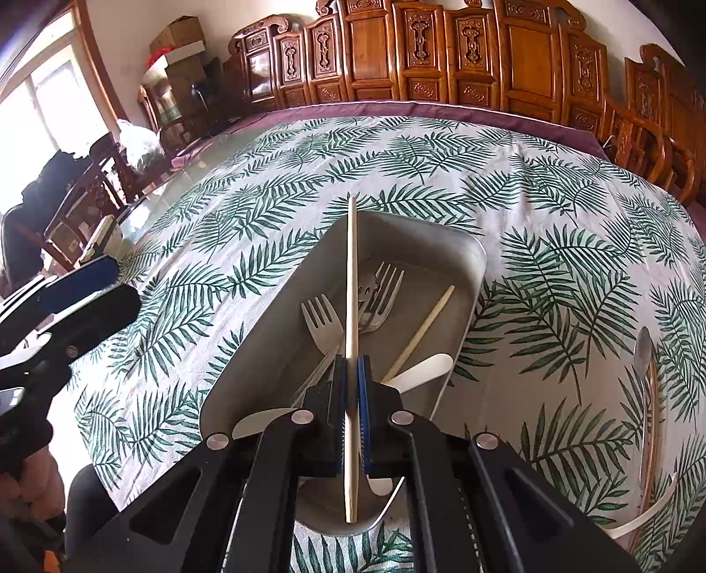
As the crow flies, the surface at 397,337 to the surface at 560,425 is 14.5 cm.
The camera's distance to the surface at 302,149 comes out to 46.4 cm.
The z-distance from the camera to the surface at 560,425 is 13.4 cm.
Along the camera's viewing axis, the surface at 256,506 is 4.4 cm out.
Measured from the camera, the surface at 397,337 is 20.1 cm away.
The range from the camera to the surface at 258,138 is 58.5 cm.
